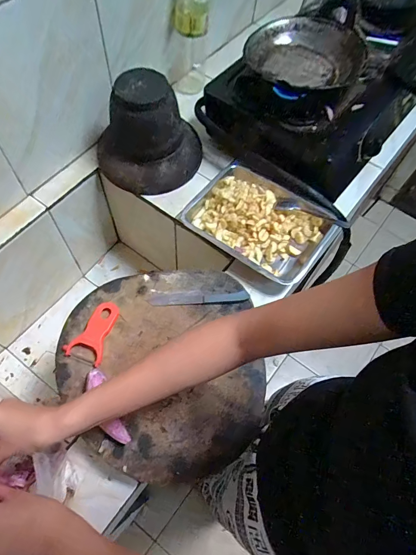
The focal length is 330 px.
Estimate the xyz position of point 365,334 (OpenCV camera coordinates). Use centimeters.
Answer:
(14.0, 5.4, 29.8)

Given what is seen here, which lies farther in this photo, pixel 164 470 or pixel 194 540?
pixel 194 540

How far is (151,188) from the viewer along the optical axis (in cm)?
79.0

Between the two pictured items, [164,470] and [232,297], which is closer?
[164,470]

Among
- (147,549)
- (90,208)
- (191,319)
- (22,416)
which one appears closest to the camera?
(22,416)

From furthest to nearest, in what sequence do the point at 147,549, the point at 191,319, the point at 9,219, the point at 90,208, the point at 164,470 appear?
1. the point at 147,549
2. the point at 90,208
3. the point at 9,219
4. the point at 191,319
5. the point at 164,470

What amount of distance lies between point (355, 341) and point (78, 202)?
2.398 feet

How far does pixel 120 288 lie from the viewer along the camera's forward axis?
0.598 m

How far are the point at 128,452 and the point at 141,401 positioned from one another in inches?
6.61

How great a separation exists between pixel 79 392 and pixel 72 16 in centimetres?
67.3

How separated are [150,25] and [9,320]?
2.453 feet

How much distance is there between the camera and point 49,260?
0.825m

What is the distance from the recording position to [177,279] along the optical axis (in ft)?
2.024

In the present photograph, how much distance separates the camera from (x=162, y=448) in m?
0.460

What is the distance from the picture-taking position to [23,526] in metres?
0.253

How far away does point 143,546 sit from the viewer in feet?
3.229

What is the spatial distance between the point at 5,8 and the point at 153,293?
0.492 m

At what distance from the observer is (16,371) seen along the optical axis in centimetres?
81.9

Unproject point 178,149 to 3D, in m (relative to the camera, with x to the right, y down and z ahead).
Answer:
(-0.069, -0.267, 0.776)

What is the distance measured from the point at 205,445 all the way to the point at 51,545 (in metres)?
0.260

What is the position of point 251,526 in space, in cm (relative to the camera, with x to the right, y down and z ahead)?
(6.4, 37.4, 43.8)

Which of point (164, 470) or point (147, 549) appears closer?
point (164, 470)

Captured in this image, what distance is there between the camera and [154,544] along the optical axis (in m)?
0.997
